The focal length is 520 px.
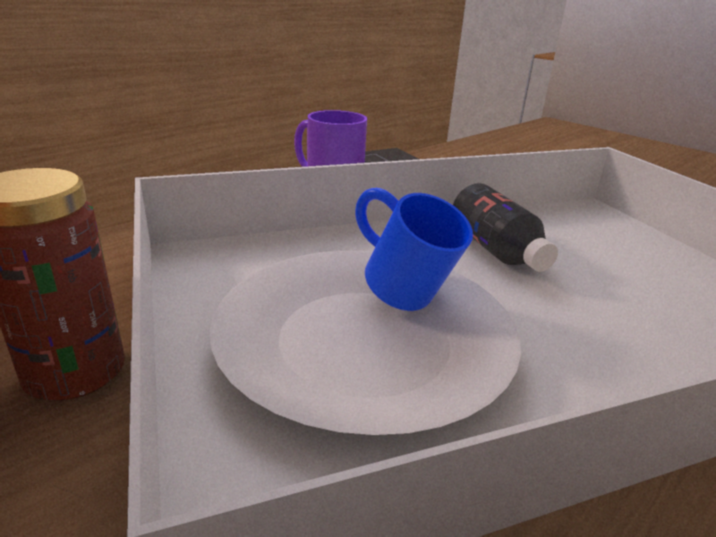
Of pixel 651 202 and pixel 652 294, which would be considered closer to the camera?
pixel 652 294

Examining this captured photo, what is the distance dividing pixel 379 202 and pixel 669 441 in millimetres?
396

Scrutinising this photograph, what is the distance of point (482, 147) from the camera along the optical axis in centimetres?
95.5

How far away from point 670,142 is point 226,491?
110.0 centimetres

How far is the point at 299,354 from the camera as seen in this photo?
393 mm

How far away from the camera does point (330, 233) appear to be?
0.594m

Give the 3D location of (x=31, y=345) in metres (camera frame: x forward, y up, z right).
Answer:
(0.320, -0.048, -0.201)

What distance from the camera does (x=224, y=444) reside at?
0.320 metres

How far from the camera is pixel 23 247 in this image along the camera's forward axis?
28.9 centimetres

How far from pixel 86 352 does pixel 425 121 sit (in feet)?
3.838

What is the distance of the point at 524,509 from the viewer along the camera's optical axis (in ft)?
0.922

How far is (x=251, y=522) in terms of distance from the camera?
209 mm

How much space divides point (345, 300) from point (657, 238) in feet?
1.349

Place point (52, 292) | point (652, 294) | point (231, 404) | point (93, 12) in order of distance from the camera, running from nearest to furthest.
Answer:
1. point (52, 292)
2. point (231, 404)
3. point (652, 294)
4. point (93, 12)

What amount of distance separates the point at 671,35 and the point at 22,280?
1.143 meters

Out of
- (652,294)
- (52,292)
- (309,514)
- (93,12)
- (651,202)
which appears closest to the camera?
(309,514)

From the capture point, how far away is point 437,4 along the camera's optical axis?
1226 millimetres

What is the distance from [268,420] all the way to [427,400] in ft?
0.349

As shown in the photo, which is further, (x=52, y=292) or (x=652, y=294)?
(x=652, y=294)

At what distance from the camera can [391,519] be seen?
0.794 feet

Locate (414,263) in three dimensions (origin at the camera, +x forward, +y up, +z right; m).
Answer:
(0.403, 0.004, 0.044)

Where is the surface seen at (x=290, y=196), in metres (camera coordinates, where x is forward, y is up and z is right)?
(0.576, 0.080, -0.075)
